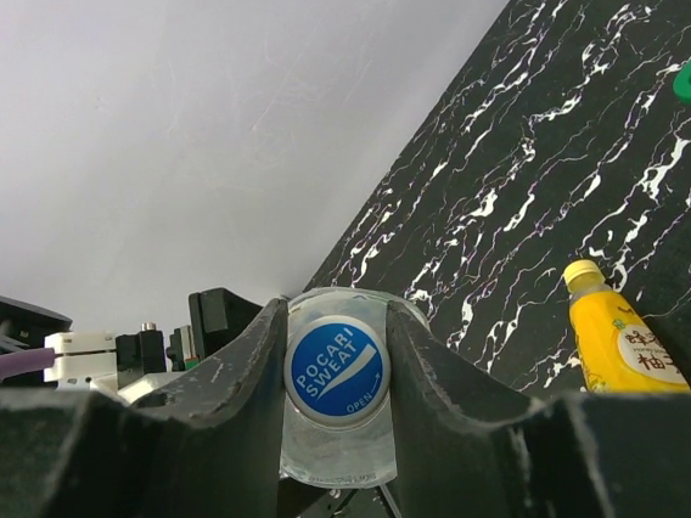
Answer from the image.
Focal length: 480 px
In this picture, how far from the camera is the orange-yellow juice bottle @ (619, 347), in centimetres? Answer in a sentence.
The orange-yellow juice bottle @ (619, 347) is at a depth of 35.2 cm.
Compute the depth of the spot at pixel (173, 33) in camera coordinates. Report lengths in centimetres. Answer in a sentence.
The spot at pixel (173, 33) appears at a camera distance of 63.7 cm.
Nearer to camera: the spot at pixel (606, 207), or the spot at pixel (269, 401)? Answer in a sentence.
Looking at the spot at pixel (606, 207) and the spot at pixel (269, 401), what sits nearer the lens is the spot at pixel (269, 401).
